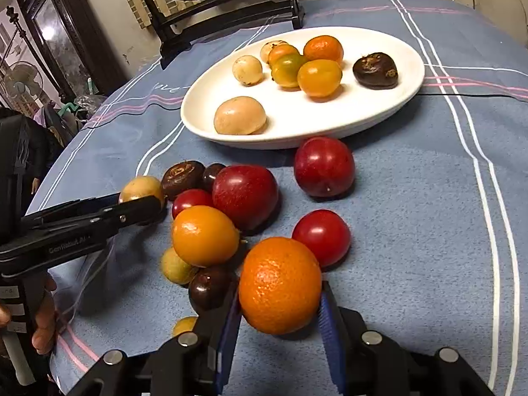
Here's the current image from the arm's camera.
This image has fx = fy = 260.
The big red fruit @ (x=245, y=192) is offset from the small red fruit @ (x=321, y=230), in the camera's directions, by 41 mm left, 22 mm up and 20 mm forward.
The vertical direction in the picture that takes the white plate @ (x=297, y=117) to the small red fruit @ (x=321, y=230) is down.
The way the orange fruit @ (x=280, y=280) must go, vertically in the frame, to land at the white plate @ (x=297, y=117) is up.
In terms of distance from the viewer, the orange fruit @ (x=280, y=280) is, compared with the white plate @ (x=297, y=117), closer.
